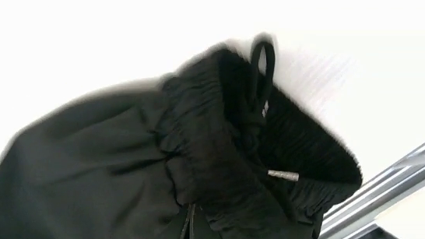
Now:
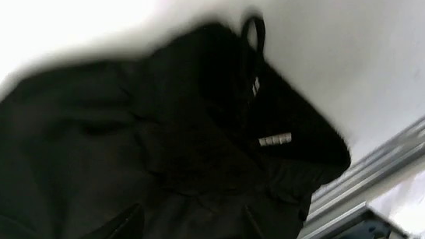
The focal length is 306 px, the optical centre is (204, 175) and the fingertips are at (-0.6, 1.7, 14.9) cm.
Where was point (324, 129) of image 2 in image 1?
[334, 149]
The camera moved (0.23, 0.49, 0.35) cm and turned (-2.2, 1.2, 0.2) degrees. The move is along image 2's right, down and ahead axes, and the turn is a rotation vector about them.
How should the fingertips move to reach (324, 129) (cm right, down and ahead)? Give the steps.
Match in image 1: (334, 149)
Lens distortion: small
With the camera's turn undone = (334, 149) rotated by (2.2, -1.2, -0.2) degrees = (327, 137)
Disparity in y = 137 - 129 = 8 px, too small to triangulate
Depth ≈ 19.9 cm
Right of the camera = (x - centre x) * depth / focal length = (324 - 204) * 19.9 / 306 = 7.8 cm
Down from the camera = (y - centre y) * depth / focal length = (129 - 175) * 19.9 / 306 = -3.0 cm
From the fingertips = (right, down, depth) - fingertips = (7.8, -3.0, 19.9) - (-0.6, 1.7, 14.9) = (8.4, -4.7, 5.0) cm
Is that point where the fingertips would close? no
